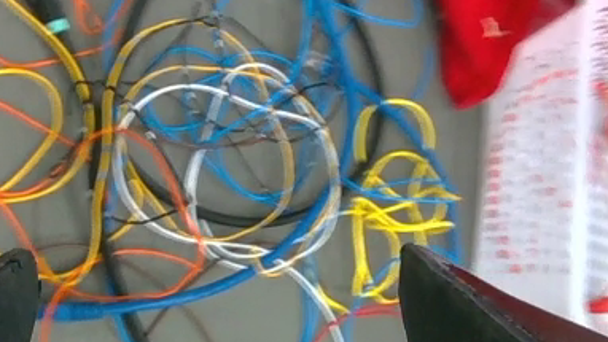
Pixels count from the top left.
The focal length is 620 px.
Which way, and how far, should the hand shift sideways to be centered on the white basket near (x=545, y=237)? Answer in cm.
right: 21.7

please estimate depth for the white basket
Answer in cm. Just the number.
40.6

